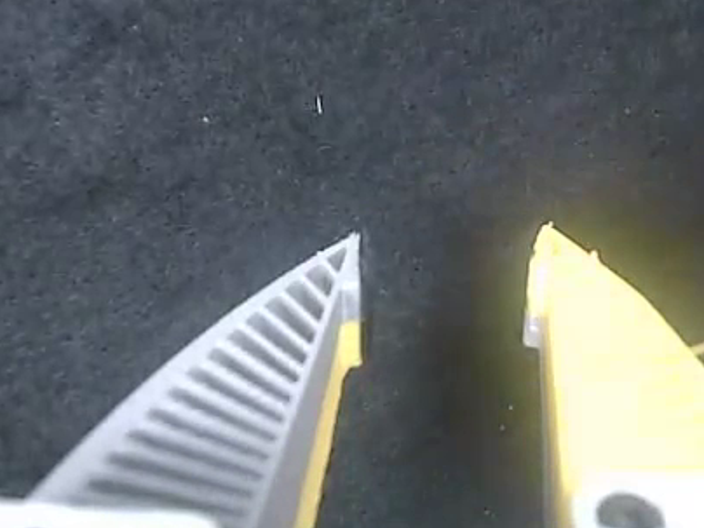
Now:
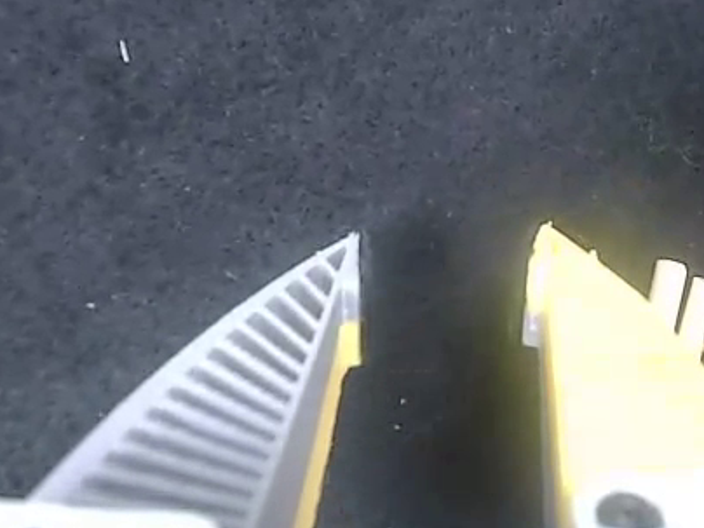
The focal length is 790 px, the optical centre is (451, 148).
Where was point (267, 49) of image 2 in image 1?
[427, 115]
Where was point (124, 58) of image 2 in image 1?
[316, 115]
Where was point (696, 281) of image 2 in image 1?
out of view
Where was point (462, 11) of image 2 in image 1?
[586, 94]
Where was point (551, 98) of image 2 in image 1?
[652, 170]
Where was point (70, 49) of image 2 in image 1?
[275, 106]
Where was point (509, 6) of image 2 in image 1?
[625, 92]
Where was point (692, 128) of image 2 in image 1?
out of view
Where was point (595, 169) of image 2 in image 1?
[683, 232]
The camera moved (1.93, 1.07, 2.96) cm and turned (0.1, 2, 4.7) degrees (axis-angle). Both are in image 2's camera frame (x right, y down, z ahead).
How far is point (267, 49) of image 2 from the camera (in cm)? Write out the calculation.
Same point in image 1: (427, 115)
Lens distortion: small
Without the rotation = (427, 115) rotated by (-0.1, -2, -4.7) degrees = (397, 120)
Parallax in x = 397 − 267 = 130 px
Pixels from centre = 397 − 451 = -54 px
Depth = (focal length × move right − pixels from centre × move ahead) ÷ parallax = (790 × 1.93 − (-54) × 2.96) ÷ 130 = (1524.7 − (-159.84)) ÷ 130 = 1684.54 ÷ 130 = 13.0 cm
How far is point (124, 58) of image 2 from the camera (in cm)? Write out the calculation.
Same point in image 1: (316, 115)
Lens distortion: small
Without the rotation = (316, 115) rotated by (-0.1, -2, -4.7) degrees = (285, 129)
Parallax in x = 285 − 124 = 161 px
Pixels from centre = 285 − 451 = -166 px
Depth = (focal length × move right − pixels from centre × move ahead) ÷ parallax = (790 × 1.93 − (-166) × 2.96) ÷ 161 = (1524.7 − (-491.36)) ÷ 161 = 2016.06 ÷ 161 = 12.5 cm
